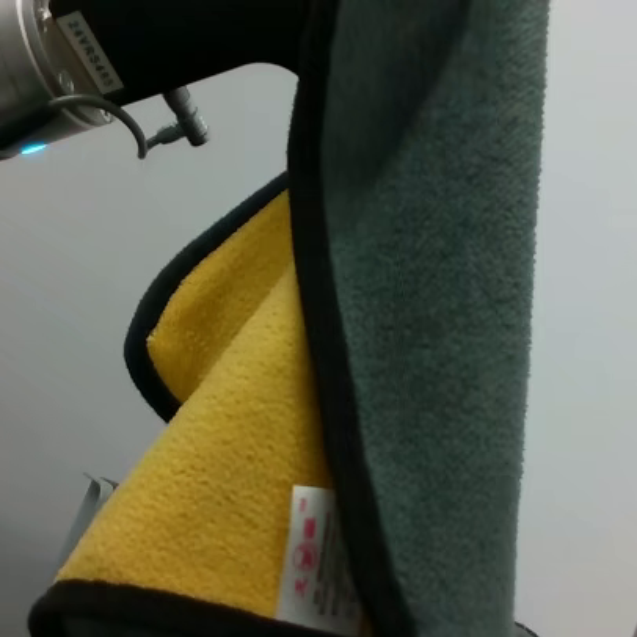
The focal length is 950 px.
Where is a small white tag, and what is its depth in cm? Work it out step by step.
Location: (317, 596)
Edge pixels: (317, 629), (335, 496)
Apparent size = √((335 − 317)² + (629 − 496)²) = 134 px
Actual size ≈ 2.6 cm
Depth = focal length × actual size / apparent size = 950 × 2.6 / 134 = 18.4 cm
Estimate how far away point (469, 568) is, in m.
0.189
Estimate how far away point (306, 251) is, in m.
0.212
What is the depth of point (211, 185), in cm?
78.7
